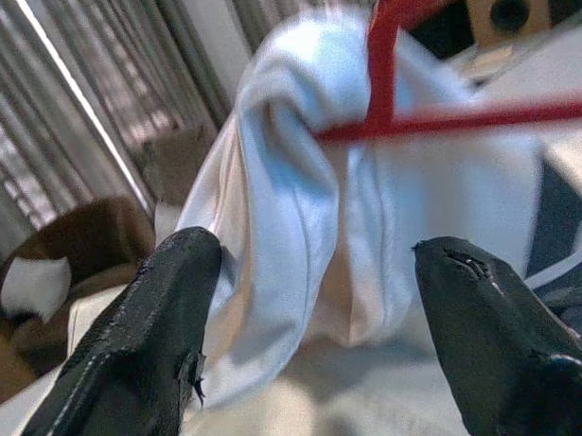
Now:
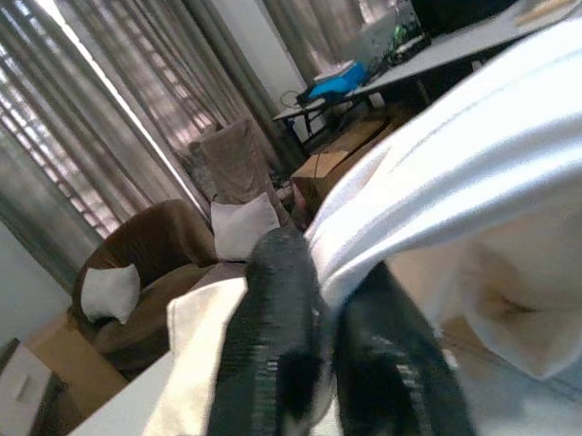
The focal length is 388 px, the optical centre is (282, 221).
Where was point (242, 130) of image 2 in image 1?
[196, 132]
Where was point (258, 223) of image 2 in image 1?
hidden
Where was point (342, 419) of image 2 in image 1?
on the gripper
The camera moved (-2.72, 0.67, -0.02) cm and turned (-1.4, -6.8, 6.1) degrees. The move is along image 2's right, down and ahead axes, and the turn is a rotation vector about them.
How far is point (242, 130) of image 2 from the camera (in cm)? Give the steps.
Match in image 1: (196, 132)
Lens distortion: small
With the camera's turn undone = (196, 132) rotated by (1.4, 6.8, -6.1) degrees = (234, 131)
Parallax in x = 234 - 242 = -8 px, too small to triangulate
Estimated depth ≈ 117.1 cm
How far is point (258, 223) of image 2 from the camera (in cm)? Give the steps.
Match in image 1: hidden, so can't triangulate
Estimated depth ≈ 116.9 cm
